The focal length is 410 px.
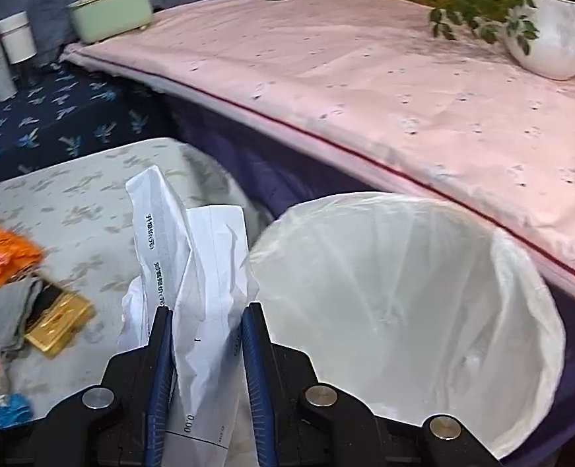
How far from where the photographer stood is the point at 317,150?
1.394 feet

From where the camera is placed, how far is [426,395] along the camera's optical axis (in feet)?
1.418

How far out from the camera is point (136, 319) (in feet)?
0.444

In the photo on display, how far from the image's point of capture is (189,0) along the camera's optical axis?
3.432ft

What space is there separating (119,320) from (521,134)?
44.9cm

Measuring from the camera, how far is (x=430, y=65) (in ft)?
1.807

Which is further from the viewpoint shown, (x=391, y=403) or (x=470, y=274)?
(x=391, y=403)

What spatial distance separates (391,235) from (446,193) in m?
0.065

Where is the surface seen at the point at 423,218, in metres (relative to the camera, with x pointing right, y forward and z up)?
(0.124, 0.359, 0.013)

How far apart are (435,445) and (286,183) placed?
0.701 metres

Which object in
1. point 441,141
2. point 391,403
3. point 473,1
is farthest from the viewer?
point 473,1

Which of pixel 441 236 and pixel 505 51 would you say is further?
pixel 505 51

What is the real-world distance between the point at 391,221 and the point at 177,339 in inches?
11.25

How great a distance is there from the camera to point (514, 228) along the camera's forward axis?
305 millimetres

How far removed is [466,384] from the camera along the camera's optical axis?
0.348 m

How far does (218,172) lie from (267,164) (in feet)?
0.707

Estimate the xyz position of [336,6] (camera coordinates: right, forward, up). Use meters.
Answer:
(0.137, 0.866, 0.531)

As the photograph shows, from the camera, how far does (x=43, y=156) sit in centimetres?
66.5

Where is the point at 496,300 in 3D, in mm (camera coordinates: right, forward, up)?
(176, 306, -56)

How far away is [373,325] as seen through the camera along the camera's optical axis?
0.446 meters

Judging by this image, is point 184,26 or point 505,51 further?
point 184,26

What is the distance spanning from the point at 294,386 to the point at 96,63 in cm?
86.5

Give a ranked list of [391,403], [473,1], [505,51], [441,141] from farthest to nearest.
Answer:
1. [505,51]
2. [473,1]
3. [391,403]
4. [441,141]
